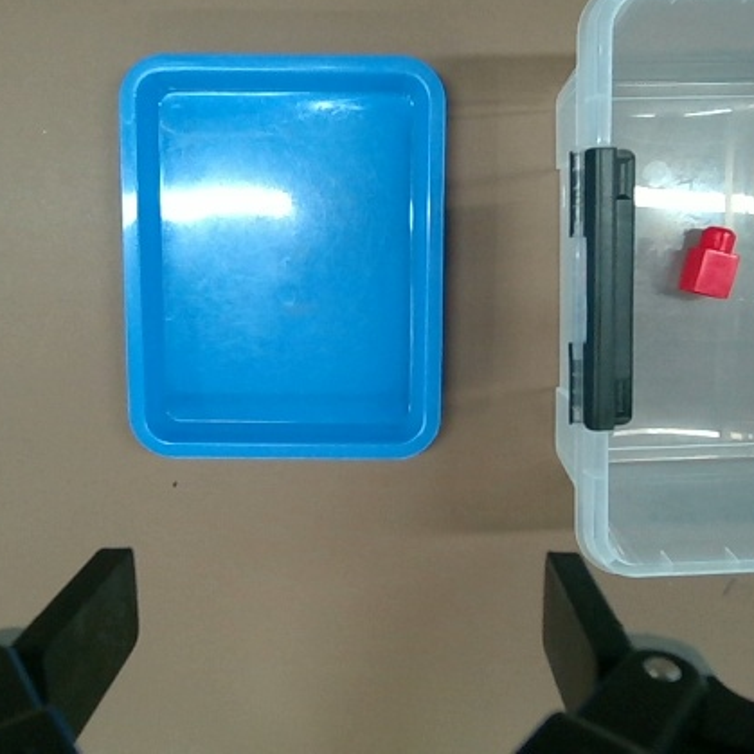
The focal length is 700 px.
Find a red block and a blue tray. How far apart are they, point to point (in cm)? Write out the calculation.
Red block: at (709, 265), depth: about 57.3 cm
Blue tray: at (144, 249), depth: about 58.3 cm
Gap across the image: about 46.9 cm
Depth gap = 58.3 - 57.3 = 1.0 cm
Total distance = sqrt(gap across the image^2 + depth gap^2) = sqrt(46.9^2 + 1.0^2) = 46.9 cm
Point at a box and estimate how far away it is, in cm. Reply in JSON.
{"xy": [594, 486], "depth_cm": 45.5}
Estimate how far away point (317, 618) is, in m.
0.645
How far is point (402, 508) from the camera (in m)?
0.634
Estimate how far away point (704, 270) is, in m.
0.574
